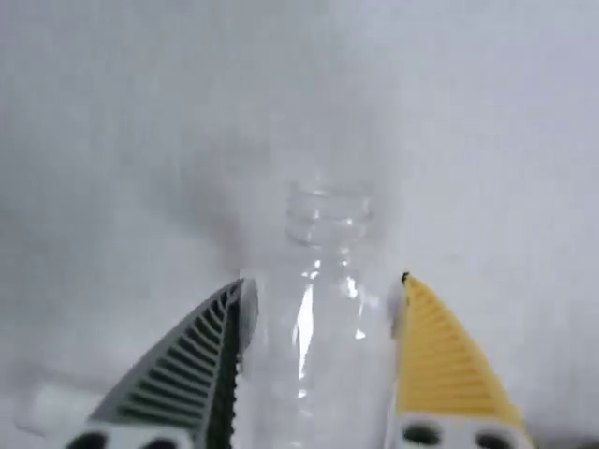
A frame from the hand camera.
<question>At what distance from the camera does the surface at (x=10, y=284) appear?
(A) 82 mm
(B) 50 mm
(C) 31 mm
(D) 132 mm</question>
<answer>D</answer>
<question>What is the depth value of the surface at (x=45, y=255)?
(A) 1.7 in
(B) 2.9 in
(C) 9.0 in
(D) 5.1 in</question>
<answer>D</answer>
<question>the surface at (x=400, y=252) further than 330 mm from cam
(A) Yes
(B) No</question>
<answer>B</answer>
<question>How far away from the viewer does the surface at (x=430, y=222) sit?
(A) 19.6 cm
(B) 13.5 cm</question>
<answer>B</answer>
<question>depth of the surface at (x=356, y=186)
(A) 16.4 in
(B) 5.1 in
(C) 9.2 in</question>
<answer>B</answer>
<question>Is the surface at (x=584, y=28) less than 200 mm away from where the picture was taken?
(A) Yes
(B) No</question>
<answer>A</answer>
